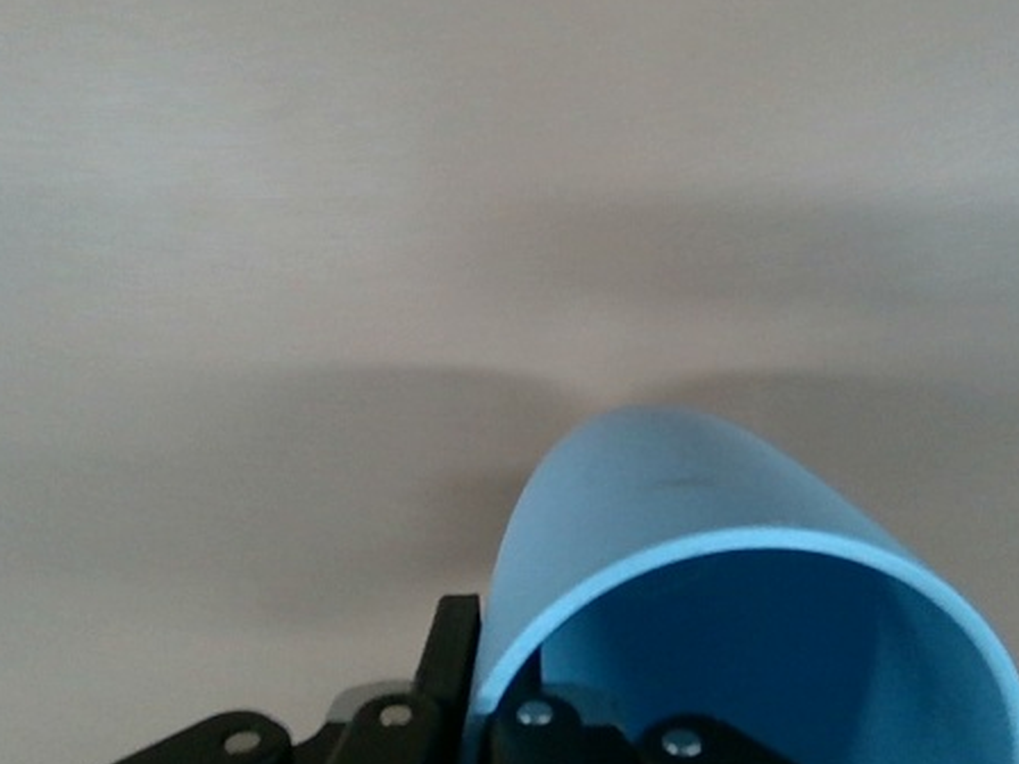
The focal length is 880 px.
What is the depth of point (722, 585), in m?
0.22
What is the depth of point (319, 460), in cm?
24.1
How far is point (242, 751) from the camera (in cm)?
11.1
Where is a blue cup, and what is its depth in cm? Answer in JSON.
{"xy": [804, 653], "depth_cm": 19.0}
